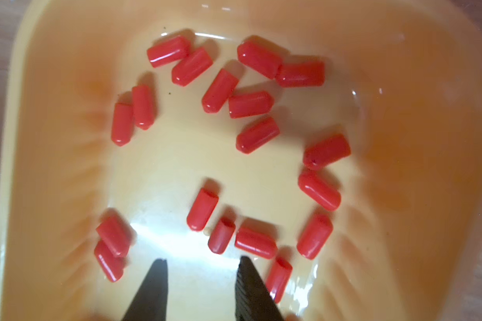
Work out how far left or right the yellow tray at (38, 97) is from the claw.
6.9 centimeters left
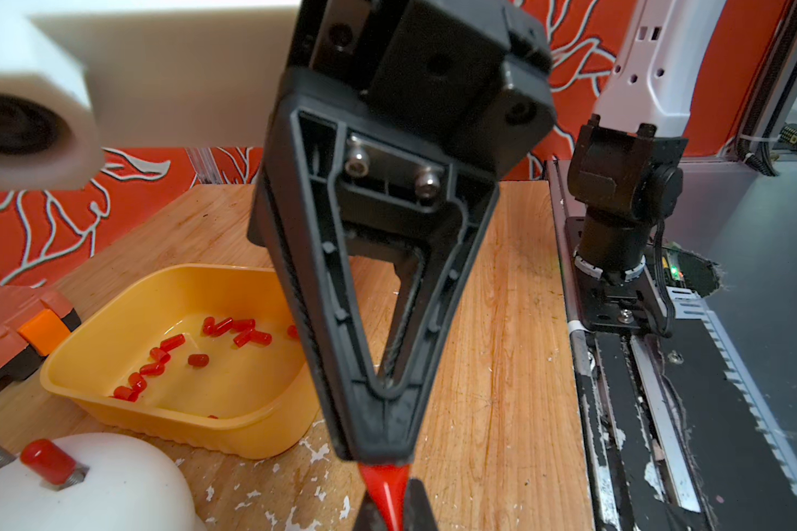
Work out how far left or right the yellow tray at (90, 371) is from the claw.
28.2 centimeters left
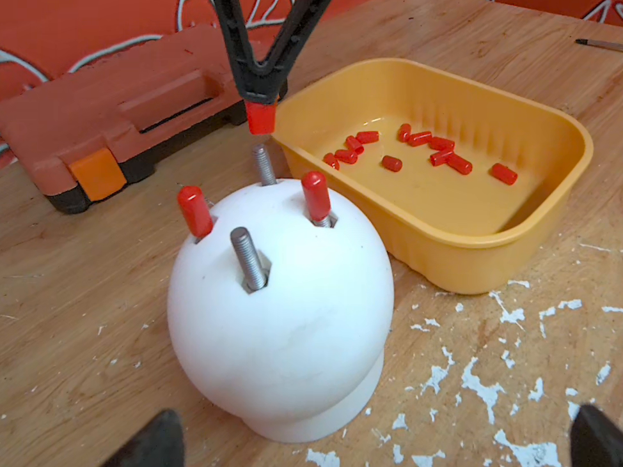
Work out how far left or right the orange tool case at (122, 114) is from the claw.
24.4 centimeters left
